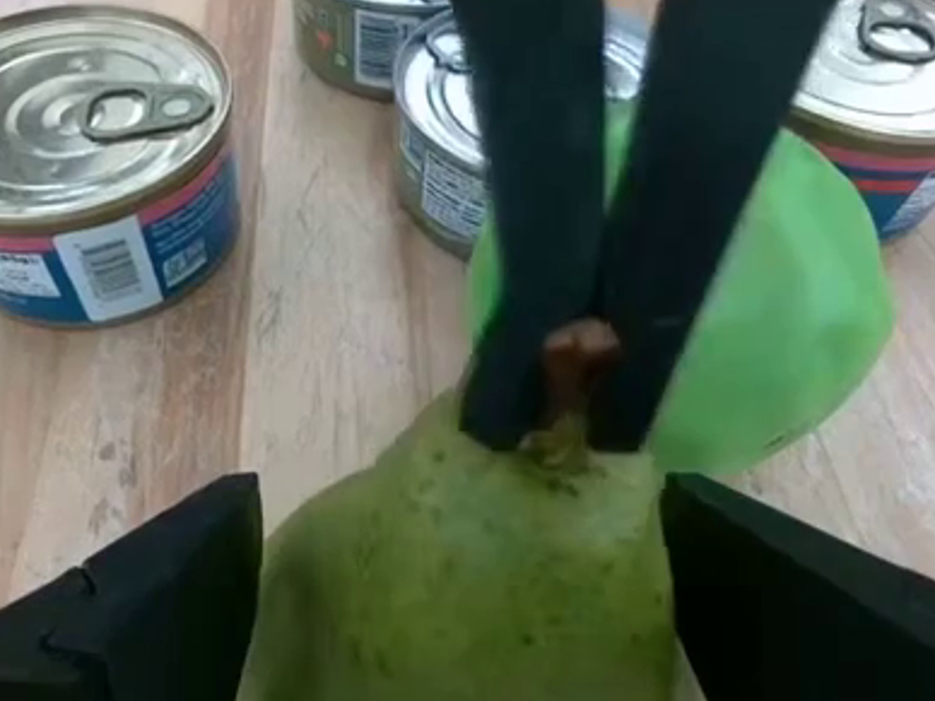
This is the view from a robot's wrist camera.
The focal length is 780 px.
What lateral direction in this image must the green apple at (789, 292) travel to become aligned with the gripper? left
To get the yellow-green pear at (447, 629) onto the green apple at (789, 292), is the required image direction down or up? up
The green apple at (789, 292) is fixed in place; which horizontal direction should the yellow-green pear at (447, 629) be shifted to reach it? right
Quick one: is the green apple at (789, 292) closer to the lens than the yellow-green pear at (447, 629), or farther? farther
